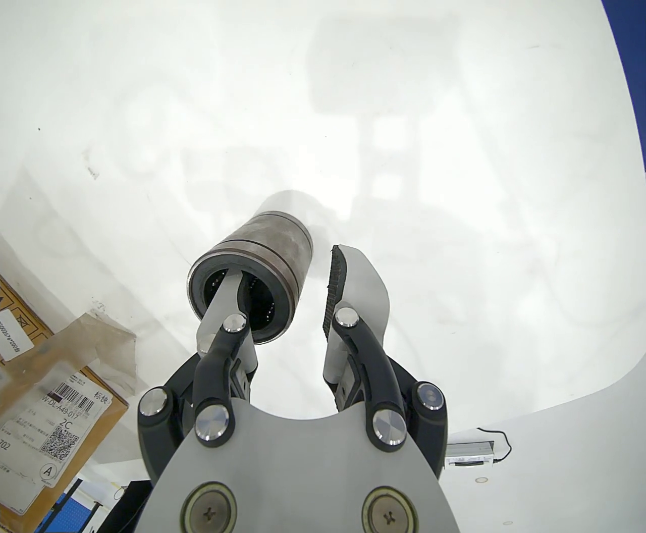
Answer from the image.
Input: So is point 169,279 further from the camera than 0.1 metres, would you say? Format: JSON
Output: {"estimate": true}
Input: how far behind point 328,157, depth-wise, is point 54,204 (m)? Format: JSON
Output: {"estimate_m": 0.044}
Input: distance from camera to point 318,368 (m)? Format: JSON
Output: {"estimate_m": 0.214}
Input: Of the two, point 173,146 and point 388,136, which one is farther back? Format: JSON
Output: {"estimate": "point 173,146"}
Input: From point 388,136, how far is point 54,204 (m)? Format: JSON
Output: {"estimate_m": 0.258}
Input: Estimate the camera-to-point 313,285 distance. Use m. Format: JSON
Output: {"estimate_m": 0.179}
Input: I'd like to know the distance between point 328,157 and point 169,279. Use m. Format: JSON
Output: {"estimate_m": 0.159}
